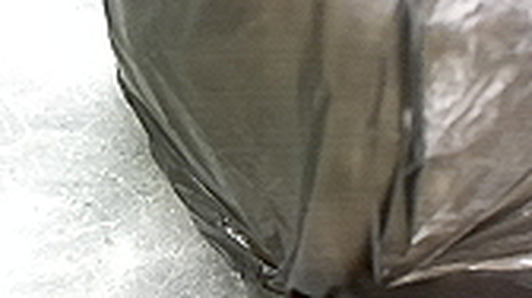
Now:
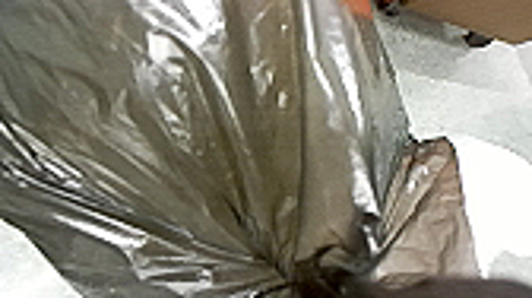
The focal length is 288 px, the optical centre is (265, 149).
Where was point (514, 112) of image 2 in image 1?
out of view
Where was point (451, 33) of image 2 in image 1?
out of view
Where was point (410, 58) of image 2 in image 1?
out of view
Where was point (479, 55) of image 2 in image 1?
out of view
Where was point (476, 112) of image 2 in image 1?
out of view
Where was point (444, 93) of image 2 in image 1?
out of view
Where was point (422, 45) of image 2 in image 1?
out of view
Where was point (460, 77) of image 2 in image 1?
out of view
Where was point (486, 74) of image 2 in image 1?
out of view
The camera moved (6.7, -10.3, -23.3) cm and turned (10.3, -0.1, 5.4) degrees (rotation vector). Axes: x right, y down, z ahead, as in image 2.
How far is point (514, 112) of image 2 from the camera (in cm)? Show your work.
In image 1: out of view, so can't triangulate
Depth by eye ~ 114.7 cm
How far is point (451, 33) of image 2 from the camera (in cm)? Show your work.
In image 1: out of view, so can't triangulate
Depth by eye ~ 104.9 cm
